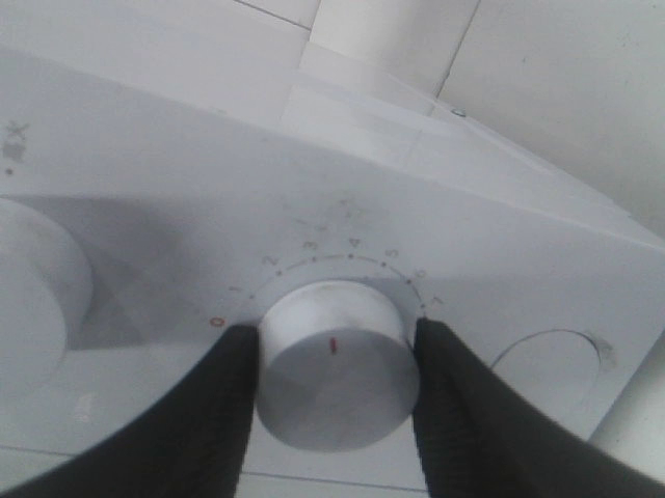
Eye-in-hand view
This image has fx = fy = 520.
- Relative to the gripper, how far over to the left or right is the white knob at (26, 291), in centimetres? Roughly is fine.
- 5 cm left, more or less.
